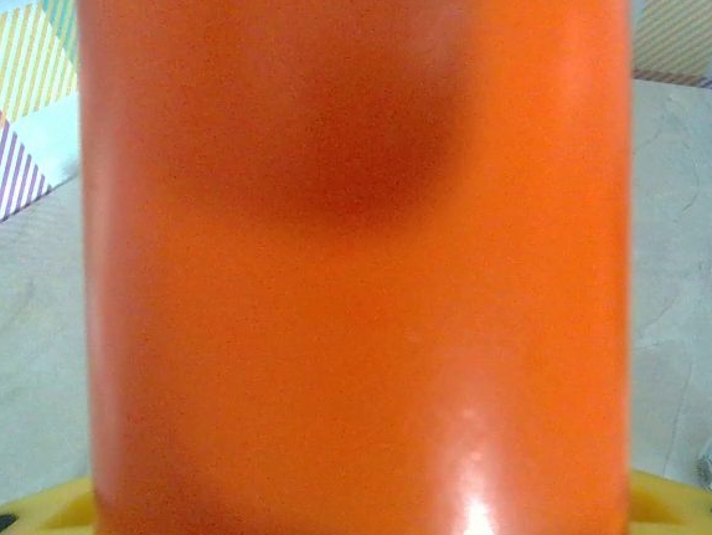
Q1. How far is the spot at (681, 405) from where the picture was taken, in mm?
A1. Approximately 284 mm.

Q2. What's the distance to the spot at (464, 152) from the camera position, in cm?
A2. 4.7 cm.

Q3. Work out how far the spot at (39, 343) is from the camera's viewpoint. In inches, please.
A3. It's roughly 14.8 in from the lens.

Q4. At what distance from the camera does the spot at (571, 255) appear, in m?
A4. 0.049 m, roughly.

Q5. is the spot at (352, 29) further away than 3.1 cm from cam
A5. yes

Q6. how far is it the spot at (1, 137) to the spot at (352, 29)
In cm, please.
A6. About 58.0 cm apart.

